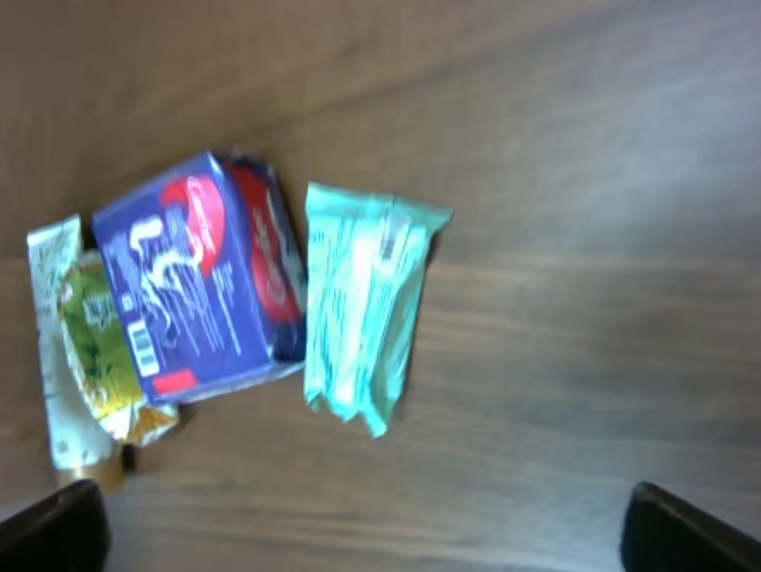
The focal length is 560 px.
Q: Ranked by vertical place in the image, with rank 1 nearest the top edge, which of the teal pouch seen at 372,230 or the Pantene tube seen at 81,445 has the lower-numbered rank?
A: the teal pouch
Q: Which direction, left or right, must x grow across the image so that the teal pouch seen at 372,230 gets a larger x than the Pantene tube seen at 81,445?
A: right
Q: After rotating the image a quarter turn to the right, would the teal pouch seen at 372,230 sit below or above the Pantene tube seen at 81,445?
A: below
